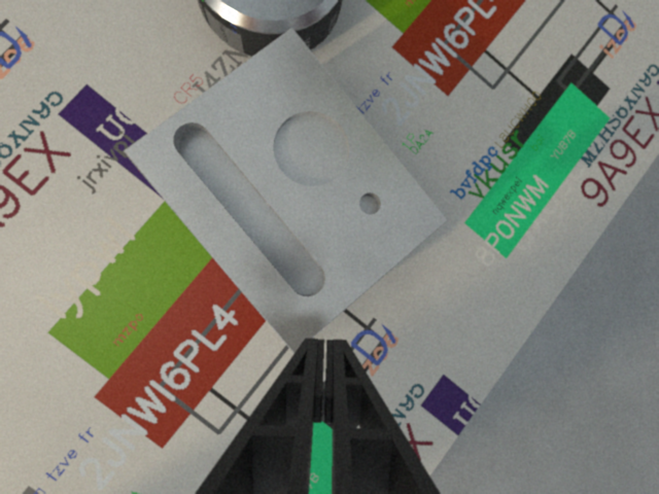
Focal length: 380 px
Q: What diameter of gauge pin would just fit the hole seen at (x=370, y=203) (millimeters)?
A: 10
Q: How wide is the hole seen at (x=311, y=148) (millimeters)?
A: 34
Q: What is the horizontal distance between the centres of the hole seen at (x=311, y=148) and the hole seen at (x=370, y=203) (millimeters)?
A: 36
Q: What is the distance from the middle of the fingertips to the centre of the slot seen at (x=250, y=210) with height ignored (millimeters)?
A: 61
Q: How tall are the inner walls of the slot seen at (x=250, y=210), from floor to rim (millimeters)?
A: 10
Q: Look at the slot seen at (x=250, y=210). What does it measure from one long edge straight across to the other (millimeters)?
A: 16
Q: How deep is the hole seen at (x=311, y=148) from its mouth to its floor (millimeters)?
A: 4
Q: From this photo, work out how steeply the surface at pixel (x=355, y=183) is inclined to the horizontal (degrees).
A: 0
